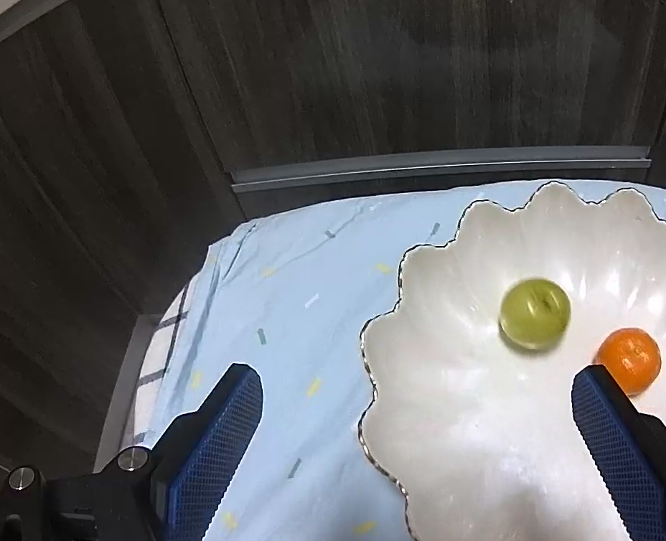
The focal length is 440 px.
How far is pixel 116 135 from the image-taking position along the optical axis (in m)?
0.561

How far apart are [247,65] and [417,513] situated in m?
0.466

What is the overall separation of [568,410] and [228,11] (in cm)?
49.0

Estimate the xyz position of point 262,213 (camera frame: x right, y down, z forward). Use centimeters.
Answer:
(-10.6, -8.3, 64.5)

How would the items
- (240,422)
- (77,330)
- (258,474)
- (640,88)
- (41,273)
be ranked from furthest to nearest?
(77,330)
(41,273)
(640,88)
(258,474)
(240,422)

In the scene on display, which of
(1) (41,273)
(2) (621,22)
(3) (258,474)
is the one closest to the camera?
(3) (258,474)

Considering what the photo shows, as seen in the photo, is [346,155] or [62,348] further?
[62,348]

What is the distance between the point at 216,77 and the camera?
18.92 inches

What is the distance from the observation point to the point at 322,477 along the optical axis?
269 mm

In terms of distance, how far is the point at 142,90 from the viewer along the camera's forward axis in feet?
1.641

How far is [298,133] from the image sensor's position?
53.3 centimetres

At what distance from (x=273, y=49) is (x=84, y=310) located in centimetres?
62.6

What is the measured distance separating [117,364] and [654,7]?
1.090 meters

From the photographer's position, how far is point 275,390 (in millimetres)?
317

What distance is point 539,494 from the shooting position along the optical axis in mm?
225

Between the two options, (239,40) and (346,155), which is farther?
(346,155)

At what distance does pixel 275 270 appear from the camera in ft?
1.286

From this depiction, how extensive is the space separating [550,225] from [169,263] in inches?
26.47

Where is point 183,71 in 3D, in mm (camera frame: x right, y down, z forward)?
(-191, -234, 477)

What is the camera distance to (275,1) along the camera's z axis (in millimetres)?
400

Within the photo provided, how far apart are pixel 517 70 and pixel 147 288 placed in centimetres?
77.7

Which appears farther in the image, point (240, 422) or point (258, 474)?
point (258, 474)

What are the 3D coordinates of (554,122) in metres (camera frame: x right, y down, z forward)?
(0.262, -0.180, 0.462)
